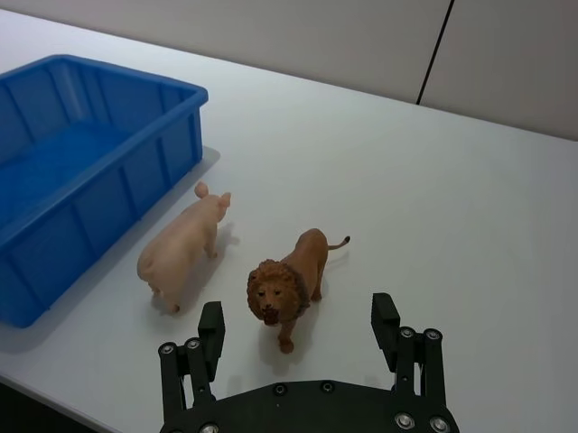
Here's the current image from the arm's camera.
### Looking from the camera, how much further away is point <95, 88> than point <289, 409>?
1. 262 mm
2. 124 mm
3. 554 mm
1

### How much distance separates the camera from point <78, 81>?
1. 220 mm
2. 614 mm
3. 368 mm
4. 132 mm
3

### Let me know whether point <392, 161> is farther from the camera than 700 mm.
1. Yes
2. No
2

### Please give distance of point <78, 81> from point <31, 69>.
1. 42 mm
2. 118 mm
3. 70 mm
1

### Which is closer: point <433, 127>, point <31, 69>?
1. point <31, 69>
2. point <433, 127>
1

